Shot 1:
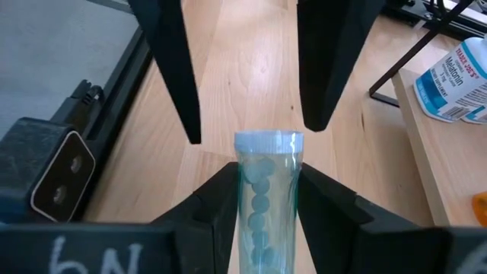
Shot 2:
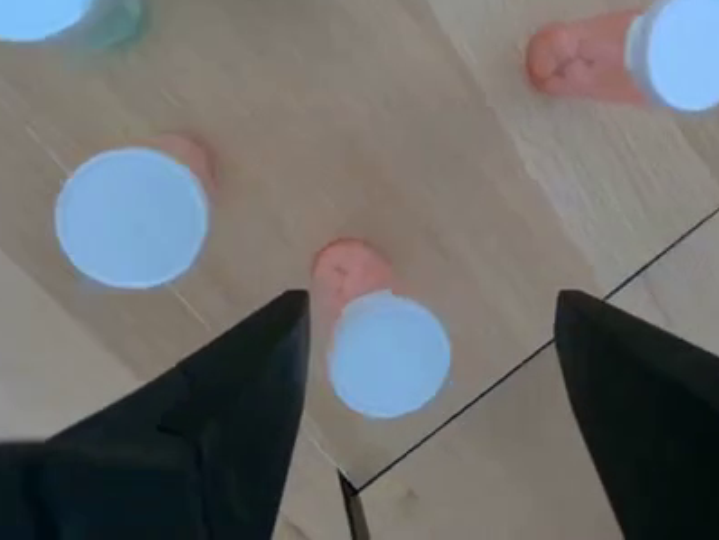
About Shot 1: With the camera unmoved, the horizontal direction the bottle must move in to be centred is left.
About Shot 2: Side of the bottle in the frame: right.
